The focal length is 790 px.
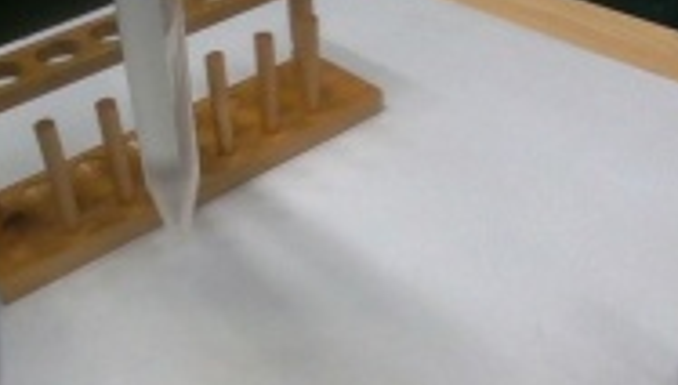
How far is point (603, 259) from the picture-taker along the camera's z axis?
369 mm

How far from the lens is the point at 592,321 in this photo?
1.111 feet

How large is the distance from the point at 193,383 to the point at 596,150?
24.9cm

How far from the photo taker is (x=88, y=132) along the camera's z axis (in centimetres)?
46.8

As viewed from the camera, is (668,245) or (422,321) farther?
(668,245)

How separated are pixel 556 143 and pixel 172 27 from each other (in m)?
0.297

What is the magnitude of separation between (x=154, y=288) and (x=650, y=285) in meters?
0.219

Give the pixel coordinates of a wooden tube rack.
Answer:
(128, 161)

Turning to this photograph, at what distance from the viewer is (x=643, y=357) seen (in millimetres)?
323

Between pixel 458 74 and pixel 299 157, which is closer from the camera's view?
pixel 299 157

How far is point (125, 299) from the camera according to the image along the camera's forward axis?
13.86 inches

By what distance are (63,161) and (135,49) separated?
0.176 meters

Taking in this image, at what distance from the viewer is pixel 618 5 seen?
1.626 m

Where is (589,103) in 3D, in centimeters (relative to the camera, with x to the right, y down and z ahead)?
(14.2, -5.1, 47.0)

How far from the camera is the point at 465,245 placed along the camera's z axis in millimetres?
378

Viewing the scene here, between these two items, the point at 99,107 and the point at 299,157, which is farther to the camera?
the point at 299,157

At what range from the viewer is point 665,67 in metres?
0.540

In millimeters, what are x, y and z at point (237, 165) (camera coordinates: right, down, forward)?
(-54, -14, 409)
